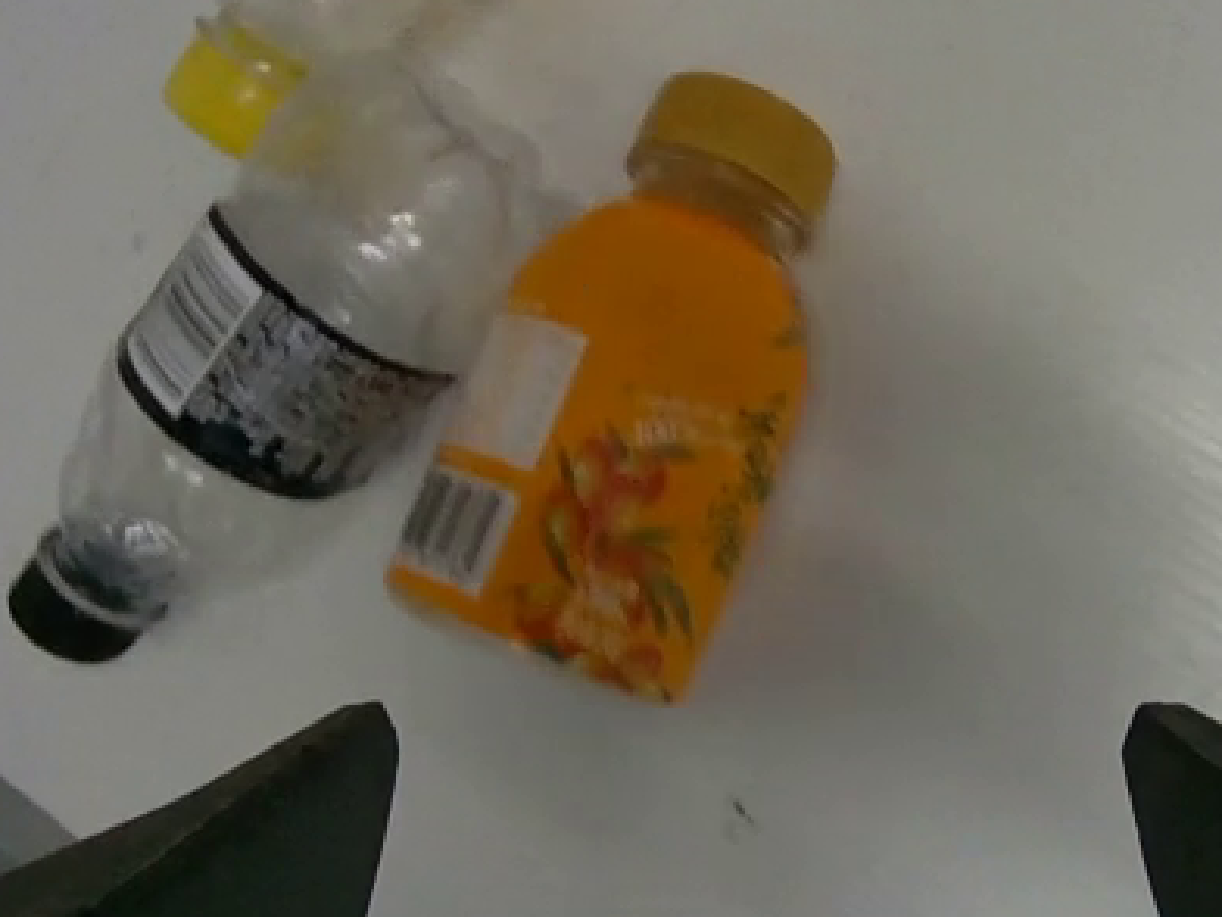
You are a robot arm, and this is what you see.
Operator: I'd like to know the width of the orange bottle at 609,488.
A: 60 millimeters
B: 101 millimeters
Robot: A
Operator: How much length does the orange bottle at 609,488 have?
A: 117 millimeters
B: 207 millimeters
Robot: A
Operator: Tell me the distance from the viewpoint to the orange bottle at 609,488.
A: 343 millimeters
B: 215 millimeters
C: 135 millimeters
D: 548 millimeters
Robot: B
